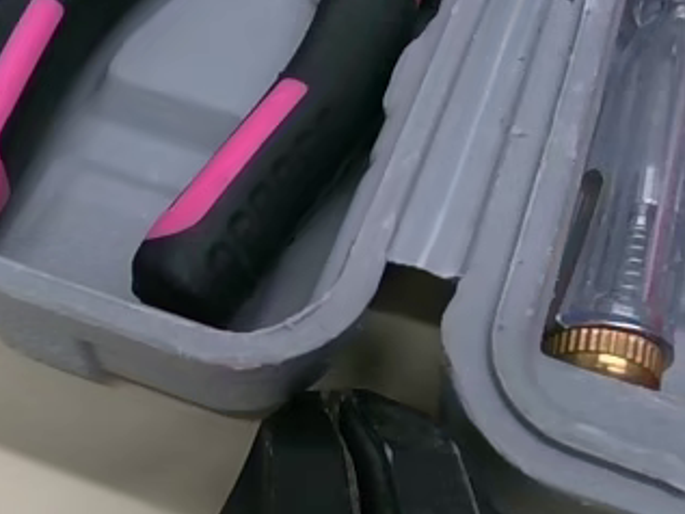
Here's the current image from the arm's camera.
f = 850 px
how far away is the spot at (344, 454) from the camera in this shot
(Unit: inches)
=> about 3.2 in
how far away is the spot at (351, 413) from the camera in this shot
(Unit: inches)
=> about 3.5 in
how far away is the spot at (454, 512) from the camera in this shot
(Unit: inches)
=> about 2.8 in
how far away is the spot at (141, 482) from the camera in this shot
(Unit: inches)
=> about 3.7 in
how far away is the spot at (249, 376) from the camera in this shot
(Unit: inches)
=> about 3.2 in
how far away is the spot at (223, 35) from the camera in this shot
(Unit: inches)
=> about 4.7 in
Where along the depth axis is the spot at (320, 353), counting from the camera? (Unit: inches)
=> about 3.3 in
